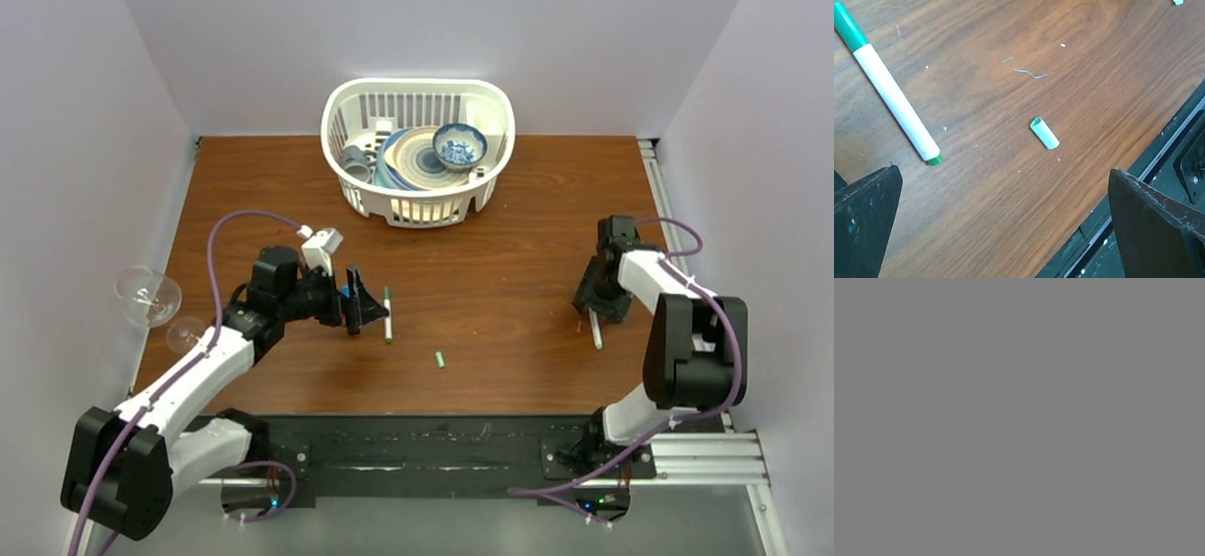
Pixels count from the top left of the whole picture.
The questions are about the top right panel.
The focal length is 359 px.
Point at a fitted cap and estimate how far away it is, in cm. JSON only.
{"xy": [845, 25], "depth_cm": 21.8}
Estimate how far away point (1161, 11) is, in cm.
47.6
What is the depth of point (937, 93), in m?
0.264
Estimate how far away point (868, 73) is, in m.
0.230
